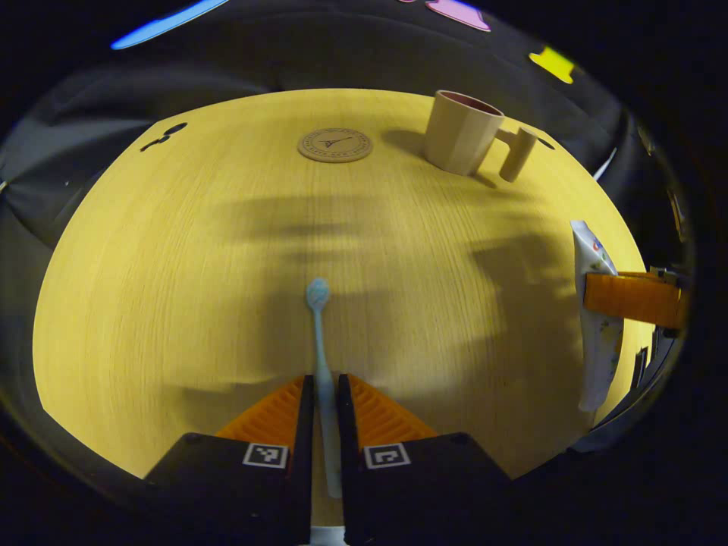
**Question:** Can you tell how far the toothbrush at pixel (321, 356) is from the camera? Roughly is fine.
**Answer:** around 15 cm

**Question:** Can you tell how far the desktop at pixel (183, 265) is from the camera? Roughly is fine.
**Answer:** around 17 cm

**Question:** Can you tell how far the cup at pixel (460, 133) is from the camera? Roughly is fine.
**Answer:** around 21 cm

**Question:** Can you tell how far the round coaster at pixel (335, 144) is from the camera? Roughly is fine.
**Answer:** around 27 cm

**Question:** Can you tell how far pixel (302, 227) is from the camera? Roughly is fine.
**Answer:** around 20 cm

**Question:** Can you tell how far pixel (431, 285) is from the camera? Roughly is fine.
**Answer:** around 19 cm

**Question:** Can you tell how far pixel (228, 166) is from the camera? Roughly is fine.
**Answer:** around 23 cm

